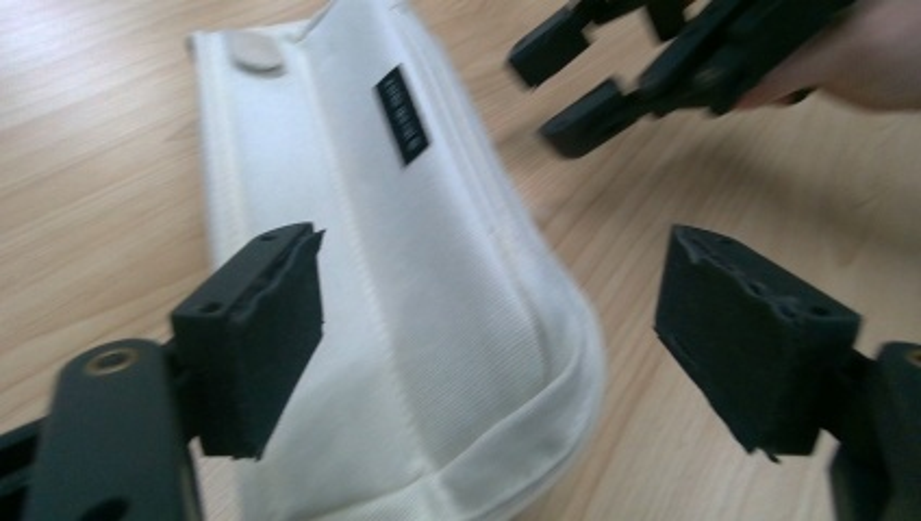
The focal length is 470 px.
Edge to edge, the round snap button spans 2.2 cm.
